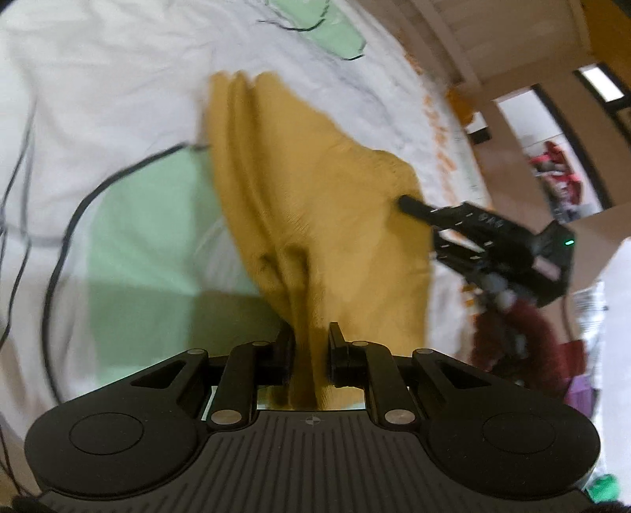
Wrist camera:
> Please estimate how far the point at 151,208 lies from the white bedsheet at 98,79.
0.088 meters
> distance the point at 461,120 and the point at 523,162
0.347 meters
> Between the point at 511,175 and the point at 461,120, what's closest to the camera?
The point at 511,175
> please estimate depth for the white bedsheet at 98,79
0.104 meters
